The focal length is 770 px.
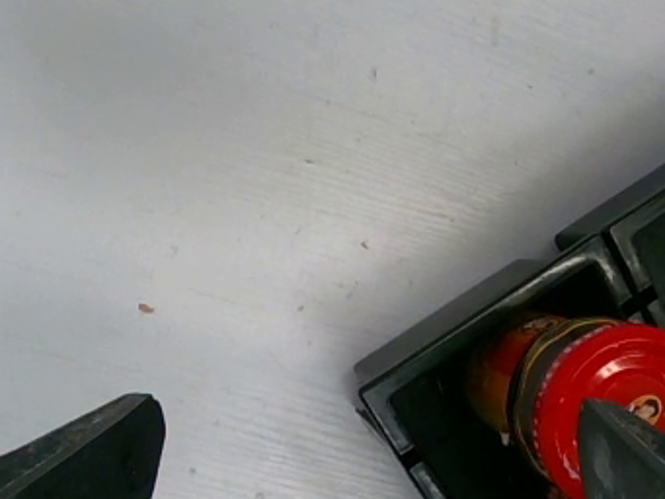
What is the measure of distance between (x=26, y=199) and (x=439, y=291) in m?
0.19

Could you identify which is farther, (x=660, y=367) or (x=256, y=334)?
(x=256, y=334)

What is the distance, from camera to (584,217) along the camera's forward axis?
0.38m

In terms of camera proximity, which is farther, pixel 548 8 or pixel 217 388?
pixel 548 8

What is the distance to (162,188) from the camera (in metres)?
0.36

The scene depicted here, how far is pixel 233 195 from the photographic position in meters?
0.36

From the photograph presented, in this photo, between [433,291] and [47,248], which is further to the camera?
[433,291]

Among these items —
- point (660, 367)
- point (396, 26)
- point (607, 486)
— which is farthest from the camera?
point (396, 26)

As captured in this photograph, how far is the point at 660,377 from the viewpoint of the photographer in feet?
0.81

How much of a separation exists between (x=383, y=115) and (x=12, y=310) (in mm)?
191

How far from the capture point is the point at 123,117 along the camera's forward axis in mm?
356

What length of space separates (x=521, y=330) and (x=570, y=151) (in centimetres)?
12.9

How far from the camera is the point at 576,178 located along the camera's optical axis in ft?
1.28

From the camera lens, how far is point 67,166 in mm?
352

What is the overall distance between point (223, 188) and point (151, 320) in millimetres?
69

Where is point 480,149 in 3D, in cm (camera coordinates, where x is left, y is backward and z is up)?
(-7.4, -38.1, 4.9)

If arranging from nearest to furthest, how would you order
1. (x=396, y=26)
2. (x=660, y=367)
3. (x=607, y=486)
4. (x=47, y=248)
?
(x=607, y=486), (x=660, y=367), (x=47, y=248), (x=396, y=26)

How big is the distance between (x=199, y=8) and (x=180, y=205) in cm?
8.8

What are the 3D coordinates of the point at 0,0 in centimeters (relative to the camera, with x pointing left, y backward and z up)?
(14.0, -34.8, 10.5)

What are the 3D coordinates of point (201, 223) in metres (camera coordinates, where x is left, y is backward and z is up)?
(0.059, -0.361, 0.011)

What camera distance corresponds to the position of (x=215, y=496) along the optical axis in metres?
0.36

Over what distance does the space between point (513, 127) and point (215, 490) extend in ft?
0.76

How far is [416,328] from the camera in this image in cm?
35.8
